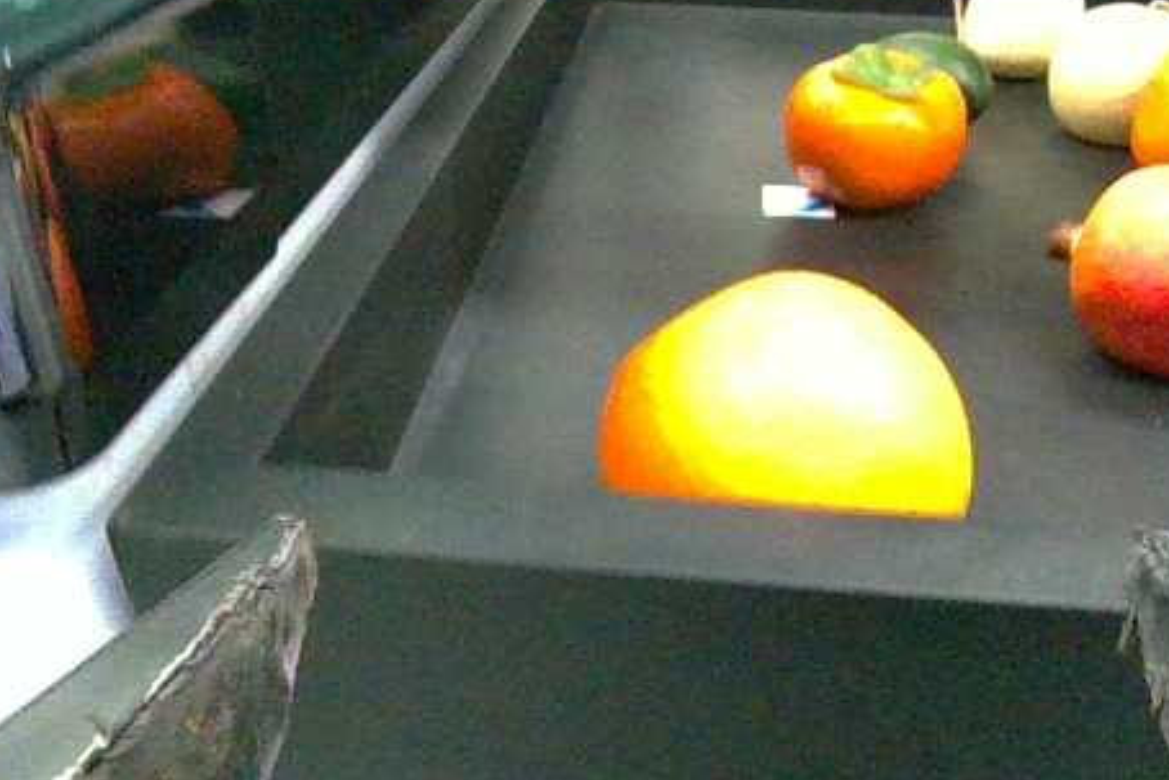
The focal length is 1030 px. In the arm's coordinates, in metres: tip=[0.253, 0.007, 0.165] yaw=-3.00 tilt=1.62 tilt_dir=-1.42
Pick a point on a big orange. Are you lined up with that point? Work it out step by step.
Big orange: pixel (876, 119)
Where the gripper would land if it went straight down: below the picture
Gap right in the picture ≈ 0.106 m
Gap up in the picture ≈ 0.388 m
Picture right, in the arm's axes = (cos(yaw), sin(yaw)) = (cos(-3.00), sin(-3.00)) = (-0.990, -0.141)
Picture up, in the arm's axes = (-sin(yaw), cos(yaw)) = (0.141, -0.990)
Move = gap right × picture right + gap up × picture up = 0.106 × (-0.990, -0.141) + 0.388 × (0.141, -0.990) = (-0.050, -0.399) m
Goal = tip + move = (0.253, 0.007) + (-0.050, -0.399) = (0.203, -0.392) m
Length of the move = √((-0.050)² + (-0.399)²) = 0.402 m
Lined up (within 0.02 m)? 0.402 ≥ 0.02, so no
